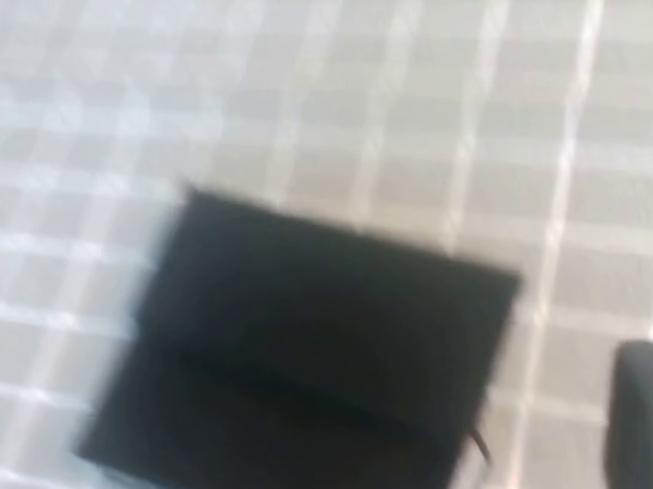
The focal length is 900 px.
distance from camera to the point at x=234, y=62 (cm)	55.9
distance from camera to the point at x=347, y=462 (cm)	37.4
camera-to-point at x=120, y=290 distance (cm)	50.2
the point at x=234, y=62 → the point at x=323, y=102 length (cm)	7.2
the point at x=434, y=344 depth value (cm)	38.5
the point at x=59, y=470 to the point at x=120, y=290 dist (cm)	10.0
